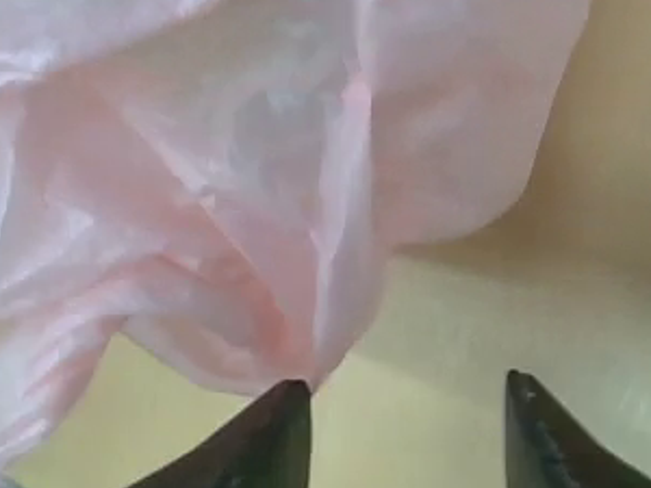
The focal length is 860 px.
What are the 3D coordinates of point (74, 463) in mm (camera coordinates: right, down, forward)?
(-99, 88, 352)

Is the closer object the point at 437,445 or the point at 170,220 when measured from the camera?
the point at 170,220

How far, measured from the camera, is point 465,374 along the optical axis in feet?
0.793

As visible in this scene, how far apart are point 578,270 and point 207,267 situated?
10.7 cm

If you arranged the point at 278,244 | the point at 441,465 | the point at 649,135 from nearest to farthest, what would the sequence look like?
the point at 278,244
the point at 649,135
the point at 441,465

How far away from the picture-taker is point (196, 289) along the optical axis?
15.8 cm

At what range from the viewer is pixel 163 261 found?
15.9 cm

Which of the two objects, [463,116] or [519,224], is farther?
[519,224]

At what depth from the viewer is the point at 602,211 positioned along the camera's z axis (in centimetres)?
21.6

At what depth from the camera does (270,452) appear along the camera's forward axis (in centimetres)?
11.3

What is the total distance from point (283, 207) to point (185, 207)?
0.018m

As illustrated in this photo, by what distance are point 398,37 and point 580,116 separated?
0.283 ft

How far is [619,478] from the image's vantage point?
0.305 feet

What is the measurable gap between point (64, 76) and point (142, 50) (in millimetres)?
15

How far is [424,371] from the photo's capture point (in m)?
0.250

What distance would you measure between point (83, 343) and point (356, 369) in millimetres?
118

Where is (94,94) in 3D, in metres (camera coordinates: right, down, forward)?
(-0.042, -0.027, 0.165)

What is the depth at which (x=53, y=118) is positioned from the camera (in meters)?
0.167

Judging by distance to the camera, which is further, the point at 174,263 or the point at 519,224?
the point at 519,224

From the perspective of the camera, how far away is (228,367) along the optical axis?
0.536 ft

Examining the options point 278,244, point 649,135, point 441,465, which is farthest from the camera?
point 441,465

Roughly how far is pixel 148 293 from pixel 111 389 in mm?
193

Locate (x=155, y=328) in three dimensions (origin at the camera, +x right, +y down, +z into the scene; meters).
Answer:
(-0.031, 0.016, 0.163)
